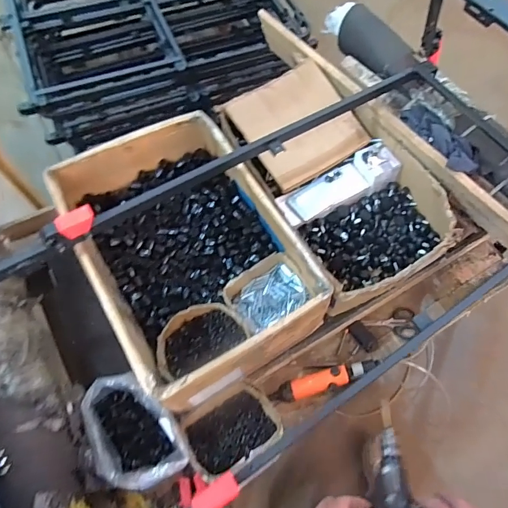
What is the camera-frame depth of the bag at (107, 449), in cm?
67.6
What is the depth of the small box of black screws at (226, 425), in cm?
72.3
